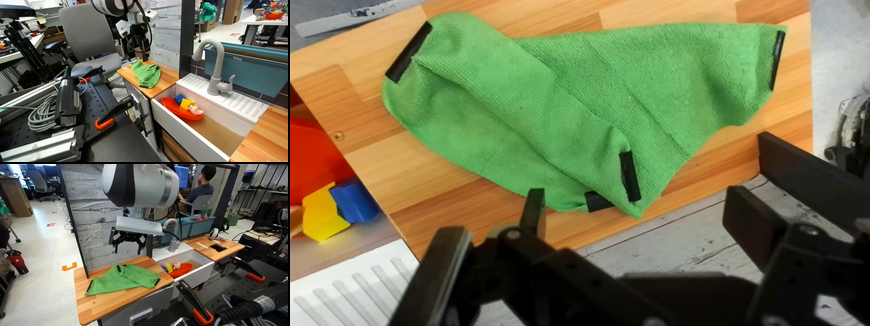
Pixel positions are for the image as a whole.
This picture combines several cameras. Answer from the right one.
Would the towel at (507, 108) go between two walls 9cm apart?
Answer:
No
How long is the towel at (507, 108) in reality?
Answer:
28.3cm
